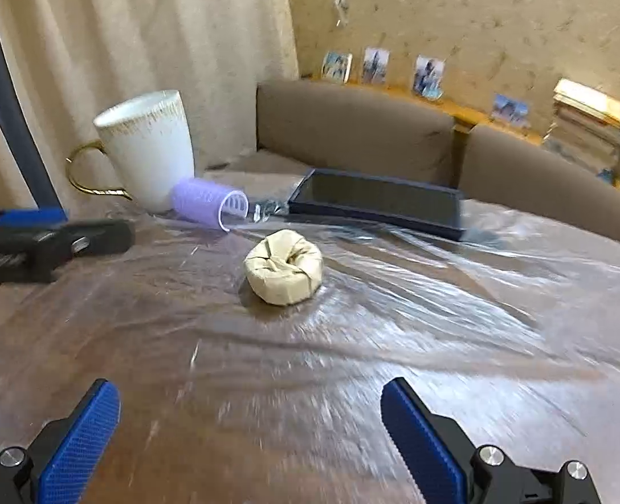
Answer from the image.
(1) Camera distance of the surface at column 164, row 148? Use a full sentence.
Solution: The surface at column 164, row 148 appears at a camera distance of 30 cm.
(2) Guess how far the surface at column 234, row 379 is from the lens. Use a full sentence.
Solution: From the lens, the surface at column 234, row 379 is about 20 cm away.
(3) What's the depth to the surface at column 469, row 424? Use a full sentence.
Solution: In this image, the depth of the surface at column 469, row 424 is roughly 17 cm.
(4) Which is further into the scene, the surface at column 227, row 425 or the surface at column 313, row 105? Use a full sentence.
Solution: Of the surface at column 227, row 425 and the surface at column 313, row 105, the more remote from the camera is the surface at column 313, row 105.
(5) How far into the scene is the surface at column 251, row 295, counting from the camera? Use a full sentence.
Solution: In camera coordinates, the surface at column 251, row 295 has a depth of 26 cm.
